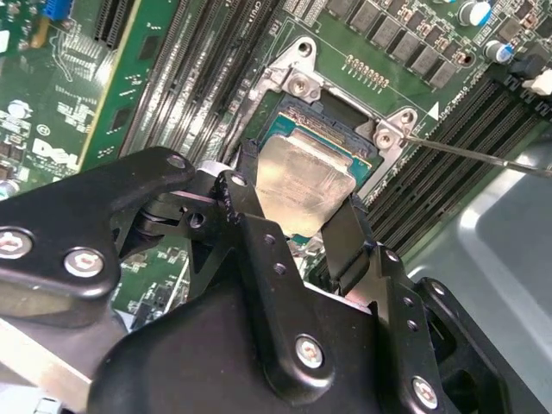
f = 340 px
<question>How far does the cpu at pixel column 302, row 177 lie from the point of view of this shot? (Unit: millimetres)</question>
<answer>142 millimetres</answer>
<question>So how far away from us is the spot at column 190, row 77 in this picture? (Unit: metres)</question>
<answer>0.140 metres</answer>
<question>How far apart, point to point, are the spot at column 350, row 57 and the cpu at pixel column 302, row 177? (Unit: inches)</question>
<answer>2.1 inches</answer>
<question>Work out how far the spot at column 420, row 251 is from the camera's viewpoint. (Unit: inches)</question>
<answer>7.8 inches</answer>
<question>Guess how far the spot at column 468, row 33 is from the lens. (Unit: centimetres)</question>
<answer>13.6 centimetres</answer>
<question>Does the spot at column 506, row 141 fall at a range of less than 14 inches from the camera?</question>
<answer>yes</answer>
